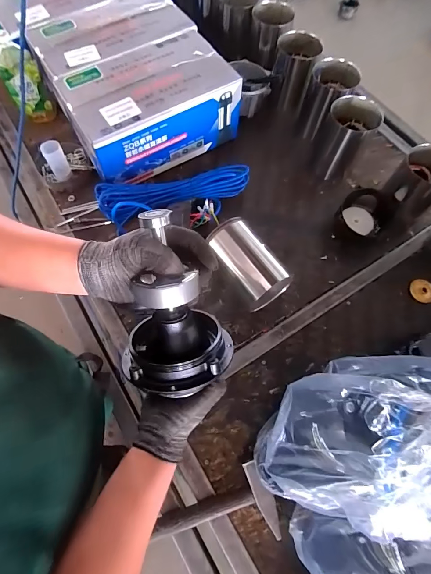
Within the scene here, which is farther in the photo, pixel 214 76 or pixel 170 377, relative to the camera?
pixel 214 76

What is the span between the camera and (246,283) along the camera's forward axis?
635 mm

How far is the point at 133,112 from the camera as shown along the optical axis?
704 millimetres

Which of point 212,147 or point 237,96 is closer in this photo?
point 237,96

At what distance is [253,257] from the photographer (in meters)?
0.64

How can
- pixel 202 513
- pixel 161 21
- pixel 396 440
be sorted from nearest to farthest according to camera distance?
pixel 396 440 < pixel 202 513 < pixel 161 21

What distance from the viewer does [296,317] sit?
708 mm

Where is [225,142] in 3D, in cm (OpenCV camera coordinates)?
(2.7, -41.7, 90.3)

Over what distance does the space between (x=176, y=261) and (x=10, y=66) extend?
34.67 inches

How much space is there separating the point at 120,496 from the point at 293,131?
38.38 inches

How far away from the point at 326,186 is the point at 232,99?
0.33 m

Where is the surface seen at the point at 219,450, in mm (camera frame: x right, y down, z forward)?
(7, 316, 597)

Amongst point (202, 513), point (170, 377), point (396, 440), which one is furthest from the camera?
point (202, 513)

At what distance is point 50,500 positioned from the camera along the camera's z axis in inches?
11.11

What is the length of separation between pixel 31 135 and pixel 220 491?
101.9 cm

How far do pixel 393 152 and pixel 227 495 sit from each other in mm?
974

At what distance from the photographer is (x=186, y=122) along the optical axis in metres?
0.77

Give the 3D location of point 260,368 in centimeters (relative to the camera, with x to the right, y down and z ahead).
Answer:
(9.5, 17.4, 66.2)

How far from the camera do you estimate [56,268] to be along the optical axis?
346mm

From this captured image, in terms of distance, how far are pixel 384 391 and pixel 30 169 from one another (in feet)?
3.19

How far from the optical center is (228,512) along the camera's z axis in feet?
1.78

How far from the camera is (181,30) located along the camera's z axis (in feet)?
2.66

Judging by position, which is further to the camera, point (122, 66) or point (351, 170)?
point (351, 170)
